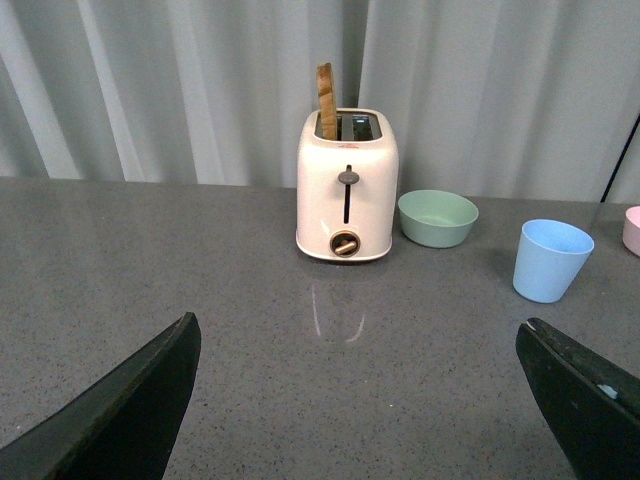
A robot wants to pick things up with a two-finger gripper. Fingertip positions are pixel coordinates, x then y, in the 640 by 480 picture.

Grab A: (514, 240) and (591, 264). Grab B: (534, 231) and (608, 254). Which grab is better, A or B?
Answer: A

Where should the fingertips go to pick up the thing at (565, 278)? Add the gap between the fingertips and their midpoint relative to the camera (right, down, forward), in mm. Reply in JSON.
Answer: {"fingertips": [[512, 243], [591, 267]], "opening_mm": 90, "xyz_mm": [284, 12, 490]}

